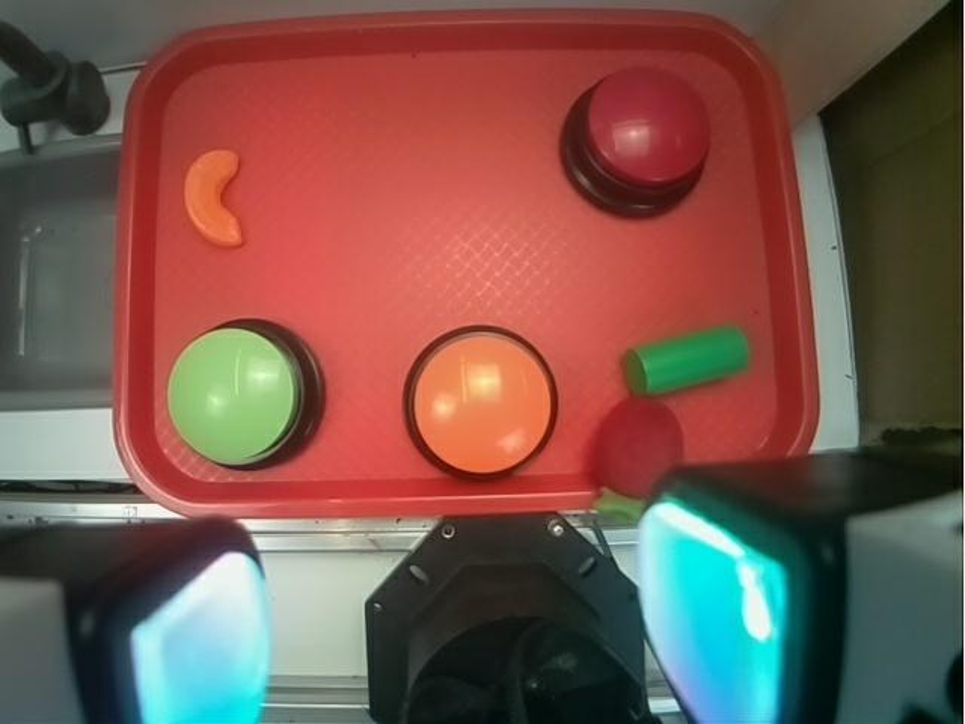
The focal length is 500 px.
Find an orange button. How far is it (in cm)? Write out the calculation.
Pixel: (481, 403)
Endpoints: (404, 401), (555, 401)
Apparent size = 555 − 404 = 151 px
Actual size ≈ 8.5 cm
Distance from the camera = focal length × actual size ÷ apparent size = 500 × 8.5 ÷ 151 = 28.1 cm
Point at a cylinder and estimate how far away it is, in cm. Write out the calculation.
Pixel: (688, 359)
Endpoints: (626, 376), (748, 346)
Apparent size = √((748 − 626)² + (376 − 346)²) = 126 px
Actual size ≈ 7.2 cm
Distance from the camera = focal length × actual size ÷ apparent size = 500 × 7.2 ÷ 126 = 28.6 cm
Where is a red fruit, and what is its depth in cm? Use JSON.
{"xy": [638, 444], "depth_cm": 26.6}
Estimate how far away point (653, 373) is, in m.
0.280
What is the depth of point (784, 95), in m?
0.310
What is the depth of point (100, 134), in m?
0.336
